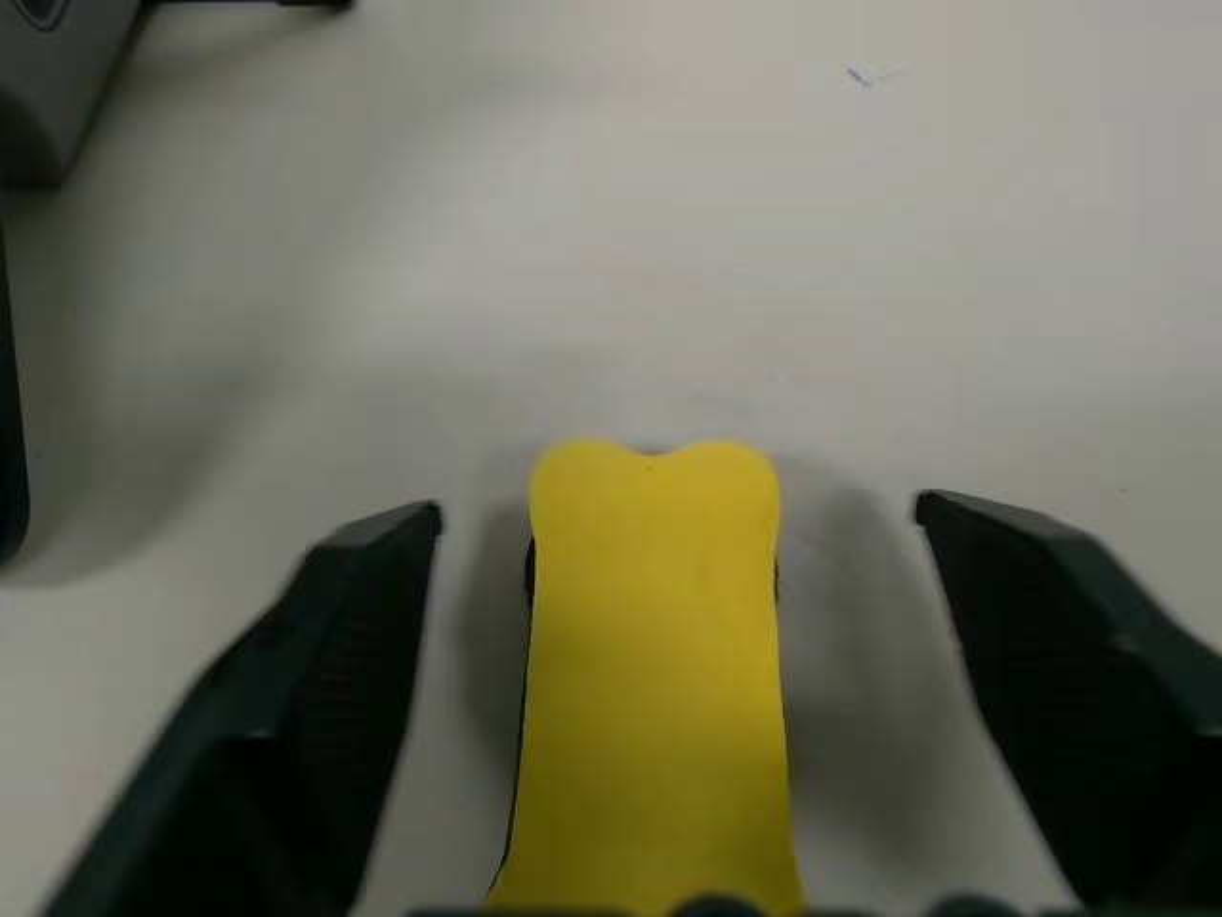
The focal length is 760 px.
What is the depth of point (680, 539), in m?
0.095
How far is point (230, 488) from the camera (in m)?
0.117
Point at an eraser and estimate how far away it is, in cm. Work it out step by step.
Position in the image: (653, 671)
Edges: (526, 679), (779, 679)
Apparent span = 779 - 526 = 253 px
Actual span ≈ 3.0 cm
Distance = focal length × actual span / apparent span = 760 × 3.0 / 253 = 9.0 cm
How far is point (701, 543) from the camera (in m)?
0.095
